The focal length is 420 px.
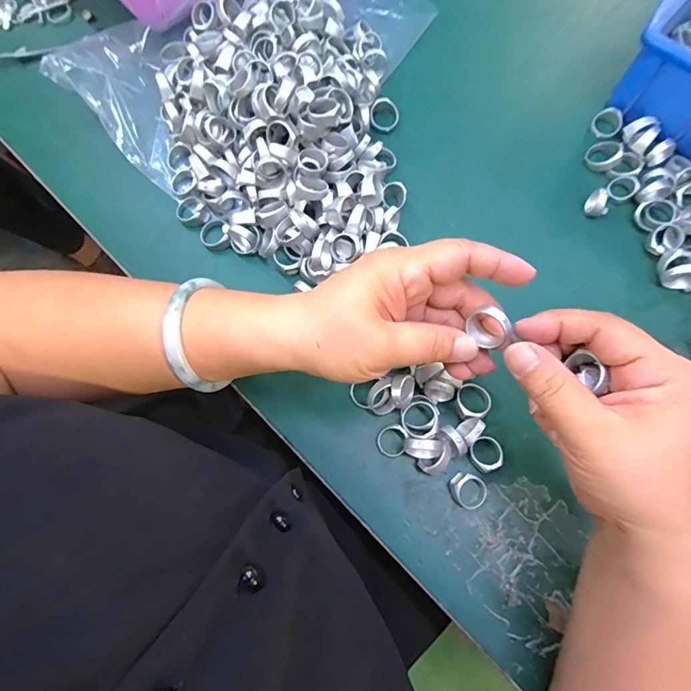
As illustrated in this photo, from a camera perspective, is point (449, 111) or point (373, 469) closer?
point (373, 469)

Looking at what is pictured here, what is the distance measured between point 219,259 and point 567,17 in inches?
16.42

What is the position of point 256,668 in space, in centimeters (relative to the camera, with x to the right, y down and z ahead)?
(-3.3, 11.9, 15.5)

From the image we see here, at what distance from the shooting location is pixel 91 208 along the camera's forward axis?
1.145ft

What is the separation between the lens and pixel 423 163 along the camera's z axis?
0.37 metres

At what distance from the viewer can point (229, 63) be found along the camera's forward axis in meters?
0.34

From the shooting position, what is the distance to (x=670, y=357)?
0.18 meters

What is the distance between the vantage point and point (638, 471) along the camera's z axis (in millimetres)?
177

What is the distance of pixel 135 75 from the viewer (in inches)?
15.01

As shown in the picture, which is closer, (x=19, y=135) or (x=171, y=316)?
(x=171, y=316)

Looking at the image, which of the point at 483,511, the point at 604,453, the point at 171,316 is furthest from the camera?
the point at 483,511

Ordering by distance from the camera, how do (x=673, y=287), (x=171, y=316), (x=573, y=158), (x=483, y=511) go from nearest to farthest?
(x=171, y=316)
(x=483, y=511)
(x=673, y=287)
(x=573, y=158)

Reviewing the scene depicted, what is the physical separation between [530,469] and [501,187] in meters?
0.24

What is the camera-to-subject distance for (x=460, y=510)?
0.939ft

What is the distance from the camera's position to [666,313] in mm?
323

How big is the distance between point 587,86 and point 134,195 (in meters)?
0.42

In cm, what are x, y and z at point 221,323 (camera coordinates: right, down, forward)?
(-6.7, -1.2, 22.8)

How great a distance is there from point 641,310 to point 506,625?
9.65 inches

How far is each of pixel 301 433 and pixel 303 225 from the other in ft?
0.49

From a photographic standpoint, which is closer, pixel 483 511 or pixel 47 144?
pixel 483 511

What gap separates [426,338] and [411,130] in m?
0.25

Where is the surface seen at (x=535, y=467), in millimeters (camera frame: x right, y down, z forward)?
(132, 85, 294)

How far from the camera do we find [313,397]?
0.31 metres
